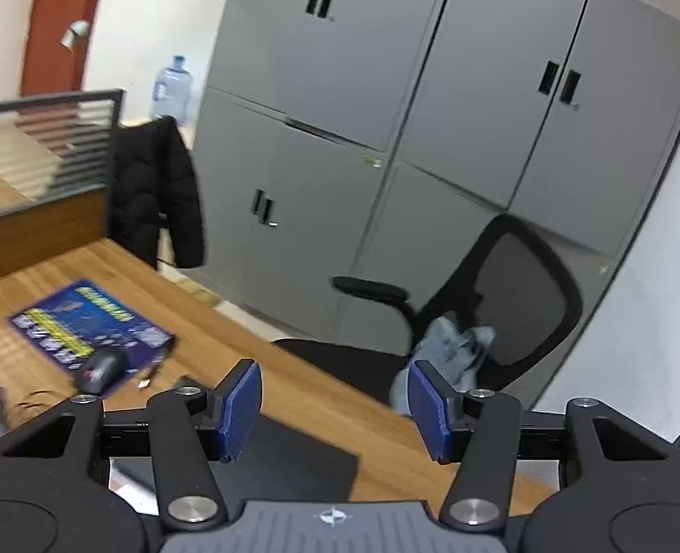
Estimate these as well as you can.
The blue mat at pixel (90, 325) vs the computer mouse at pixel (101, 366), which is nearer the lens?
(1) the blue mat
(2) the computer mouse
(2)
